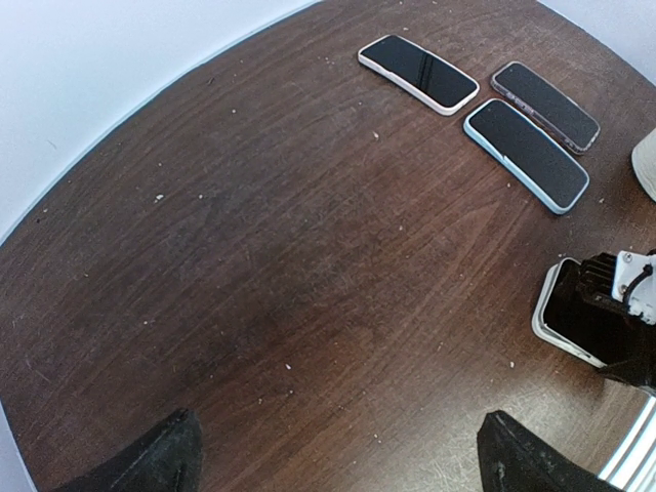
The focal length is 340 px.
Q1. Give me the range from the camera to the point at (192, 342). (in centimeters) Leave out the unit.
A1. 29.3

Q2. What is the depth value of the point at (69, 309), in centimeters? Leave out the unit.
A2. 31.3

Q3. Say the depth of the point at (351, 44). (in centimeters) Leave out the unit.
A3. 41.9

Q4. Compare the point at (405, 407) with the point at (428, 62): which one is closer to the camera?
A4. point at (405, 407)

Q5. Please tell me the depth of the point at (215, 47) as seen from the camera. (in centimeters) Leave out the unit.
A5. 44.3

